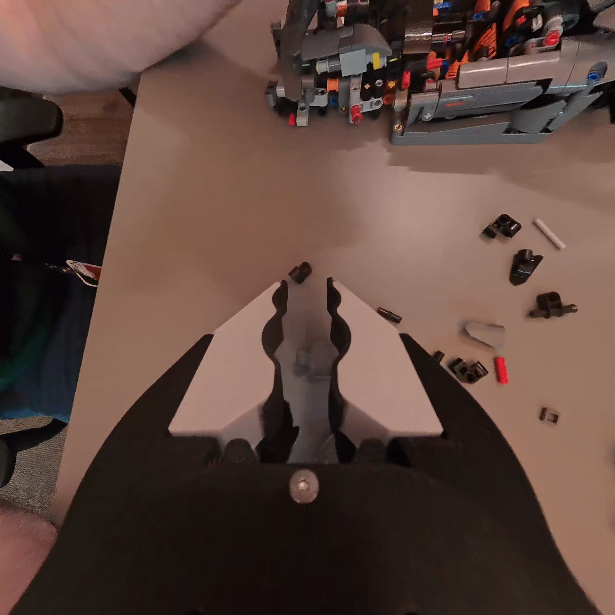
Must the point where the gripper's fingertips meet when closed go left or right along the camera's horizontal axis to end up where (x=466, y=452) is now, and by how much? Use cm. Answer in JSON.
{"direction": "right", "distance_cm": 3.6}

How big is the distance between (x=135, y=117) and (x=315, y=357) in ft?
0.886

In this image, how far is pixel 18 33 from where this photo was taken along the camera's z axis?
0.765 ft

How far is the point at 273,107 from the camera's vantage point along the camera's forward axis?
20.8cm

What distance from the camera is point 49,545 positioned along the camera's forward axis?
0.173 meters

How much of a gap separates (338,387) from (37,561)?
24.8 centimetres

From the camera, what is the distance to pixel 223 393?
0.235 feet

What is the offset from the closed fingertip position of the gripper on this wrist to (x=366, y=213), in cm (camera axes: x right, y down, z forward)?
(4.3, -5.4, 3.6)

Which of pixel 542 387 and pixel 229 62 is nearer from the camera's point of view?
pixel 542 387

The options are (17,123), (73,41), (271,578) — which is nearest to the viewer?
(271,578)

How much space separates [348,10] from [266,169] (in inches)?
4.63

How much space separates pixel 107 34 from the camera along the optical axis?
215 mm

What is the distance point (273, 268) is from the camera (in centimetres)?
19.1

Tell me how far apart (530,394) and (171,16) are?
0.361 m

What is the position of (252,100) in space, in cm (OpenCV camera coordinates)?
(-4.7, -17.6, 22.0)

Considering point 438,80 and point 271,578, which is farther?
point 438,80

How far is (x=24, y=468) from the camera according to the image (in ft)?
3.440

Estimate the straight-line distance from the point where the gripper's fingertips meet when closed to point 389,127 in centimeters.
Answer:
14.4

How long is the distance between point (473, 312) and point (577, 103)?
0.133 meters

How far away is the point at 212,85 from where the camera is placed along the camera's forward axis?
0.229 metres

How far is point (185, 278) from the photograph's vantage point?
0.200 m

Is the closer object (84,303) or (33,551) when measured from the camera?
(33,551)

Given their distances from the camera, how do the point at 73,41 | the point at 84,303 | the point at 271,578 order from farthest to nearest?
1. the point at 84,303
2. the point at 73,41
3. the point at 271,578

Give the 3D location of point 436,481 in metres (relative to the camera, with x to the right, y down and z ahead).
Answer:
(0.025, 0.034, 0.050)

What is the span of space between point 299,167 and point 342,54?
6.9cm

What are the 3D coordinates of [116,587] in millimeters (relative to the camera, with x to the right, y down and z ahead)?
(-28, 41, 38)

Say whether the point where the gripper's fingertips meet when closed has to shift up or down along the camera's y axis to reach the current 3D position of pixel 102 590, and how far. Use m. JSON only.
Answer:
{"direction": "down", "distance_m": 0.056}
